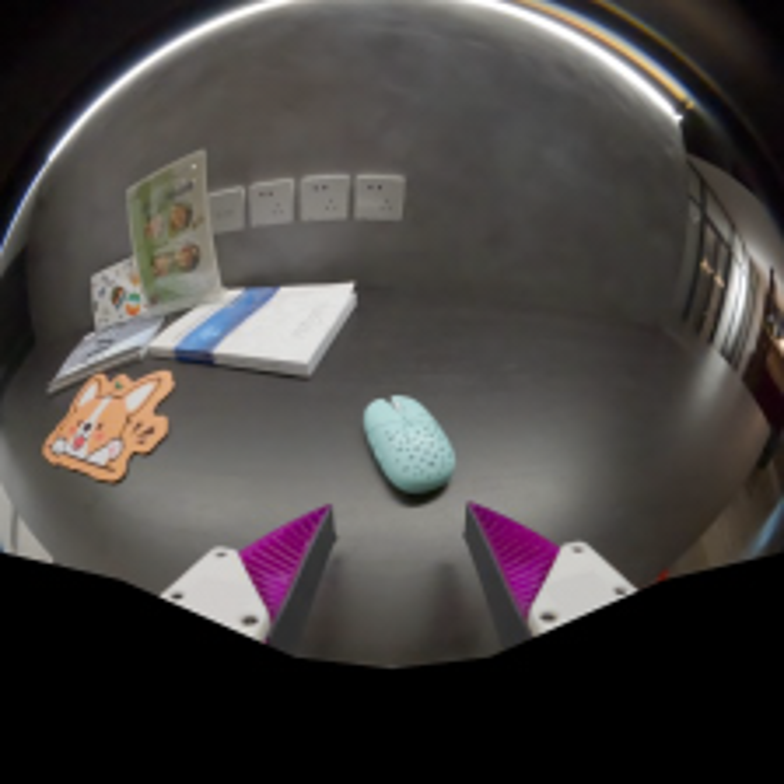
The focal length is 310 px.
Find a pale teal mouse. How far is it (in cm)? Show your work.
Pixel: (411, 449)
Endpoints: (380, 457), (440, 428)
Apparent size = sqrt((440 - 380)**2 + (457 - 428)**2) = 67 px
Real size ~ 5.5 cm
Depth = focal length * real size / apparent size = 310 * 5.5 / 67 = 25.4 cm
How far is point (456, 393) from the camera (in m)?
0.343
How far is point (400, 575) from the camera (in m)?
0.180
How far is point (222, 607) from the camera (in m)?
0.061
